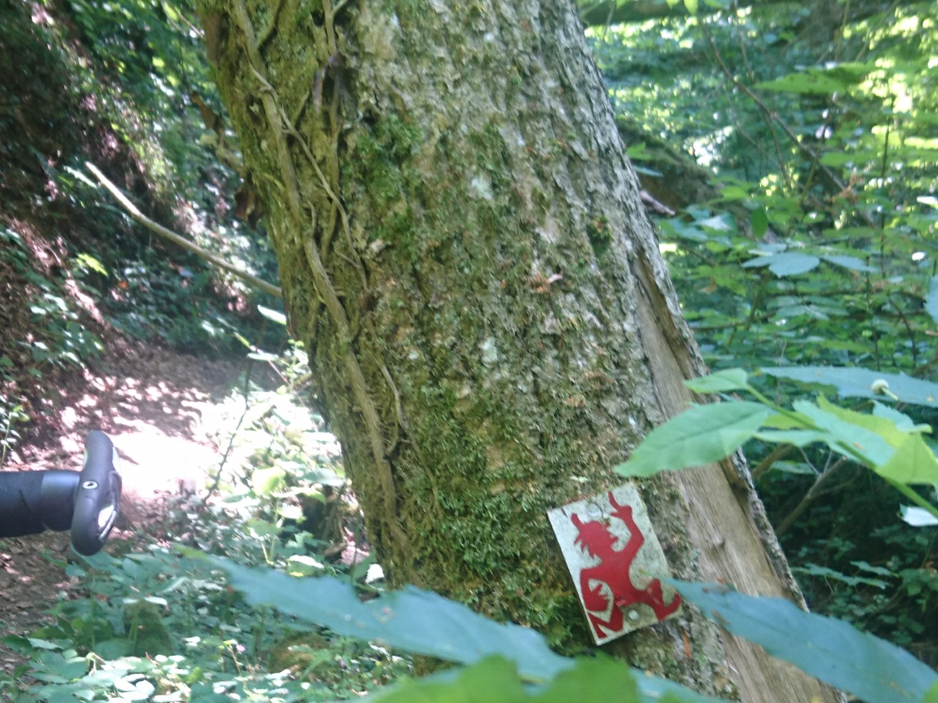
What would the red dragon sign near (615, 562) measure tip to tip?
Answer:
3.3in.
Checking: how far is the red dragon sign near (615, 562) from my camera right now?
Answer:
29.8in.
Find the real distance, not the image one, between the broad green leaf near (398, 618) and the red dragon sign near (615, 562).
Answer:
17.6in.
